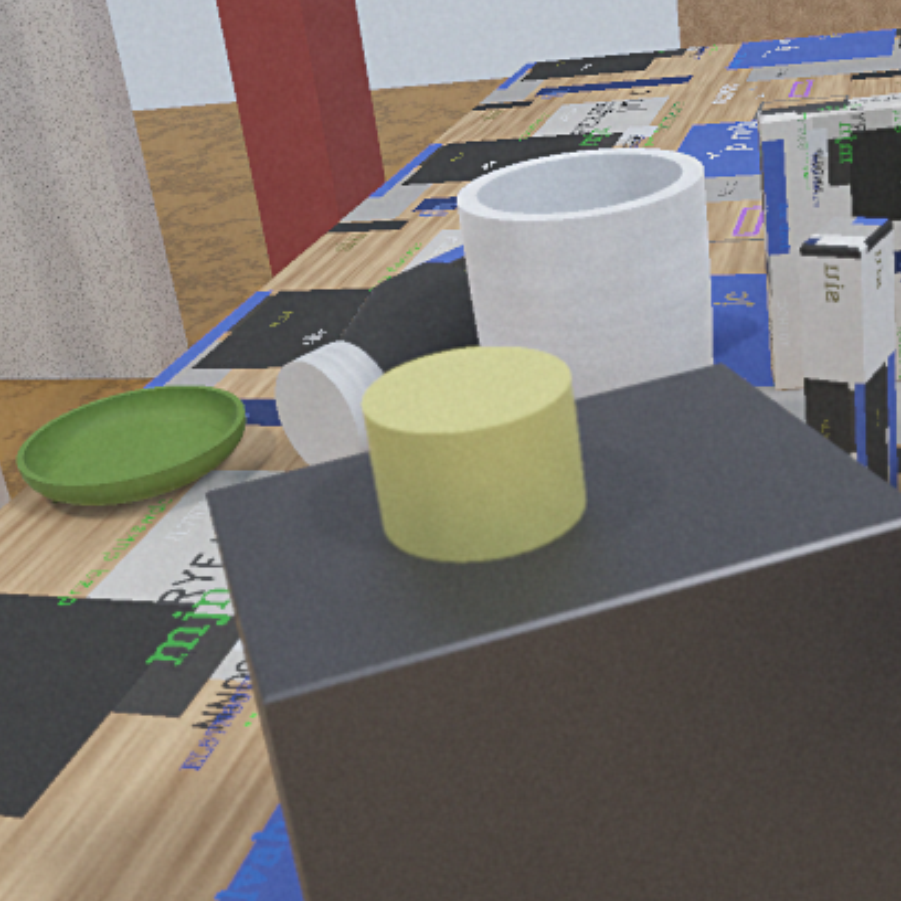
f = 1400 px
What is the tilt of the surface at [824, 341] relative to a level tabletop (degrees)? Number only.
90
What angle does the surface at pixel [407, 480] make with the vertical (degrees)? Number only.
0
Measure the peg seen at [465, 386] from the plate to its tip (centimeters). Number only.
1.6
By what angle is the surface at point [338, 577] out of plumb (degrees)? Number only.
90
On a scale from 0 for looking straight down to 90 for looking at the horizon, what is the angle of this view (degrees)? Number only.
65
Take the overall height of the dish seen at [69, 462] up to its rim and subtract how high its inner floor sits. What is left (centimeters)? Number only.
0.9
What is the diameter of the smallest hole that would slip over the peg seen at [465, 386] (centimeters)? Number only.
2.4
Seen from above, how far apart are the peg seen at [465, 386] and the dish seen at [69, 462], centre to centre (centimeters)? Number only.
21.5
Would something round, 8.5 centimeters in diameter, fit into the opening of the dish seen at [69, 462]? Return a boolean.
false
